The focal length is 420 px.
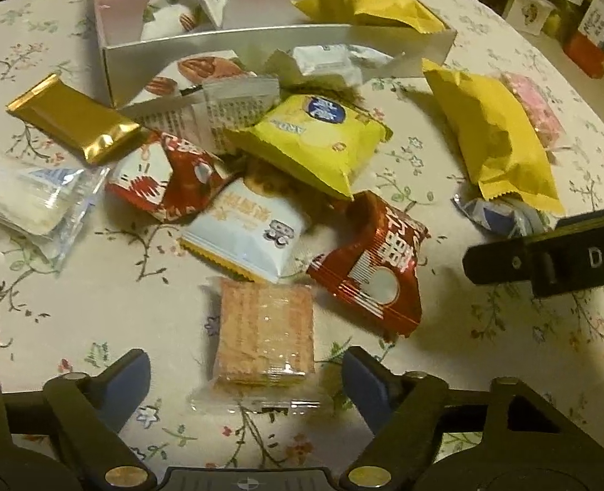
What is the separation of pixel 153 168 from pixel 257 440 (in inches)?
4.85

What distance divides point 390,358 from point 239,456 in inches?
2.97

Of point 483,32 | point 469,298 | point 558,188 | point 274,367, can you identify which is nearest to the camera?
point 274,367

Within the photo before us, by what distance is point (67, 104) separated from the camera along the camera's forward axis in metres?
0.219

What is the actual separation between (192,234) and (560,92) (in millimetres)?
418

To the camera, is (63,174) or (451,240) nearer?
(63,174)

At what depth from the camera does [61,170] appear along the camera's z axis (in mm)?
170

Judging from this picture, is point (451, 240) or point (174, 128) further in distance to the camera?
point (451, 240)

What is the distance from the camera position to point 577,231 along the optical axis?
0.394 ft

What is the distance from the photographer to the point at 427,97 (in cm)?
28.9

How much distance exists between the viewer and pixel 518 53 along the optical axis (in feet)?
1.301

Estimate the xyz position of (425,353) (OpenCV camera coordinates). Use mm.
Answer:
(57, 48, 177)

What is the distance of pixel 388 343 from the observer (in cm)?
17.7

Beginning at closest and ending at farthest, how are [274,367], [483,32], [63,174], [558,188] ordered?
[274,367]
[63,174]
[558,188]
[483,32]

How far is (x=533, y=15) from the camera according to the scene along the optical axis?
1.230m

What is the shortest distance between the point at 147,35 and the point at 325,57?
12.0 centimetres

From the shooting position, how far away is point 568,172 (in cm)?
28.5

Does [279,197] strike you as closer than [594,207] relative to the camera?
Yes

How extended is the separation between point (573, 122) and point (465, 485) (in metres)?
0.409

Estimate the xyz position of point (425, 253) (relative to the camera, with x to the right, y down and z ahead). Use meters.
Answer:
(0.063, 0.004, 0.206)

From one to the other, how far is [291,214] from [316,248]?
0.020 m

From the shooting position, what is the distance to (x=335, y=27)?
0.235m

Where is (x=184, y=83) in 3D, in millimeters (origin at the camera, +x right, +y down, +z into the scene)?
(-55, -80, 186)
